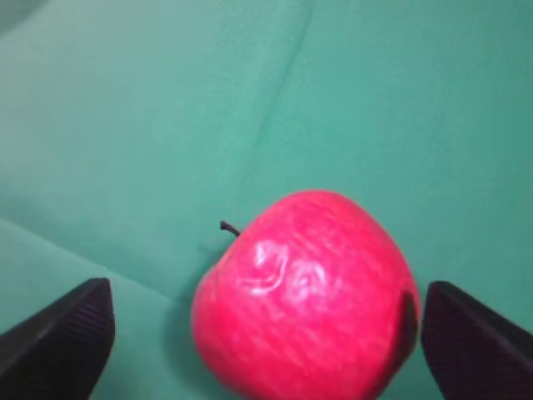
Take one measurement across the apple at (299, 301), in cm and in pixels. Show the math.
True span ≈ 6.3 cm
Edge pixels: (232, 244), (390, 379)
Span in pixels = sqrt((390 - 232)^2 + (379 - 244)^2) = 208 px
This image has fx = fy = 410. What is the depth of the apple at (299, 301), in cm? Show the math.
Distance = focal length * true span / span in pixels = 410 * 6.3 / 208 = 12.4 cm
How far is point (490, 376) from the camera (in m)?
0.088
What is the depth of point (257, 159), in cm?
19.8
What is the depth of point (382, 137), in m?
0.200
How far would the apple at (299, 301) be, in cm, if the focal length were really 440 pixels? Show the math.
Distance = focal length * true span / span in pixels = 440 * 6.3 / 208 = 13.3 cm
